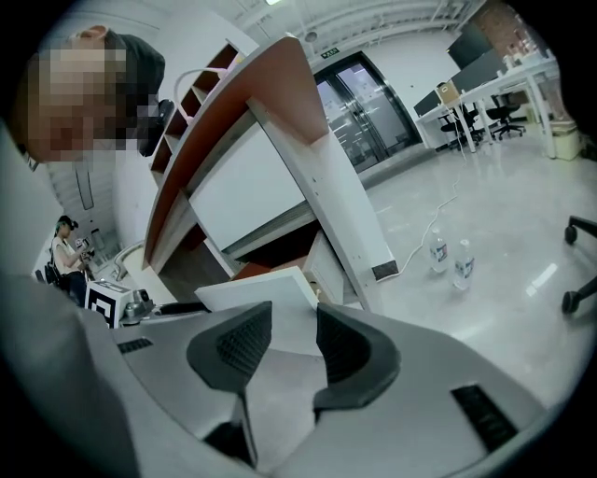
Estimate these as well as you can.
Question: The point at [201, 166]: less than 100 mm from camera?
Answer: no

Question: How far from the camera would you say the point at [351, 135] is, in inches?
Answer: Looks like 100.5 in.

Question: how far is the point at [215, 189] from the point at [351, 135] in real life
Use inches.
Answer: roughly 132.9 in

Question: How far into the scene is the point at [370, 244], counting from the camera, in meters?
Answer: Looks like 0.594 m.

